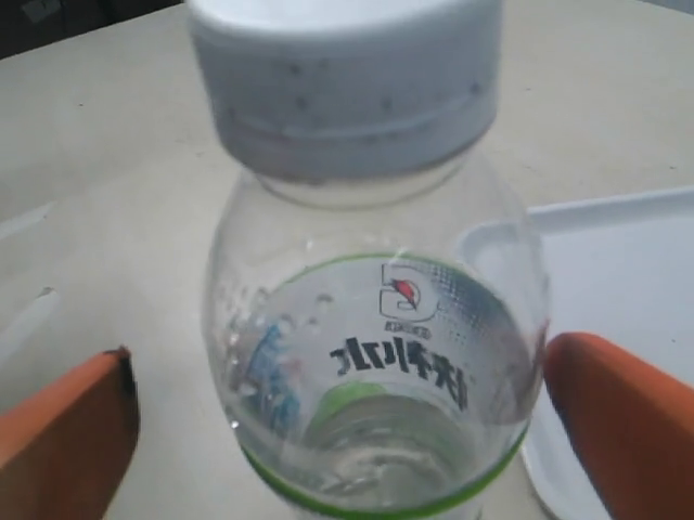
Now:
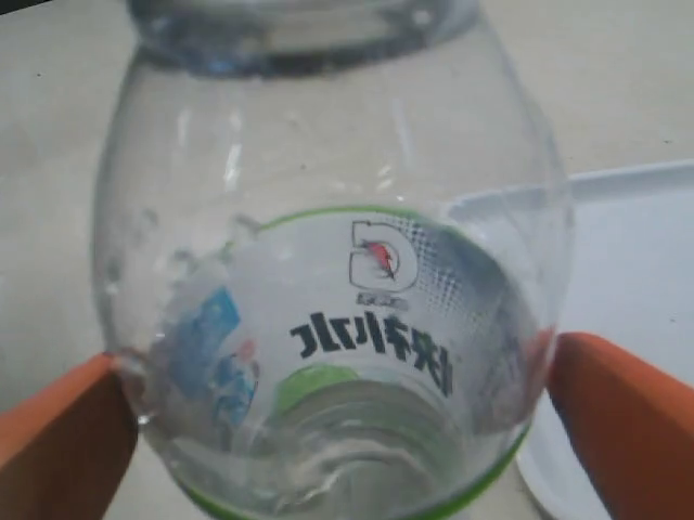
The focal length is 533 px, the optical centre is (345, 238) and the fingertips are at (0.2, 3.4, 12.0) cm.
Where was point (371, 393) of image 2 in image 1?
[396, 406]
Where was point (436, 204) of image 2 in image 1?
[449, 251]
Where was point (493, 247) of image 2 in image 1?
[496, 286]
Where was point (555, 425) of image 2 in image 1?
[556, 427]
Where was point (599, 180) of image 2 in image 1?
[605, 206]
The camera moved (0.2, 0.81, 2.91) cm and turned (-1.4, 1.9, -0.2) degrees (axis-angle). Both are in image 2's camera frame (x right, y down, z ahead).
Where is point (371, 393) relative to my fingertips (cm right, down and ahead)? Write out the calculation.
Match in image 1: (396, 406)
Lens distortion: small
Corrected for the turn = (396, 406) rotated by (1.4, -1.9, 0.2) degrees = (377, 392)
Parallax in x = 377 - 371 = 6 px, too small to triangulate
Depth by eye ≈ 13.0 cm
Right of the camera = (x - centre x) · depth / focal length = (371 - 345) · 13.0 / 533 = 0.6 cm
Down from the camera = (y - centre y) · depth / focal length = (393 - 238) · 13.0 / 533 = 3.8 cm
Offset = (right, down, depth) - fingertips = (0.6, 3.8, 13.0) - (0.2, 3.4, 12.0) = (0.4, 0.4, 1.0) cm
Between the fingers? maybe
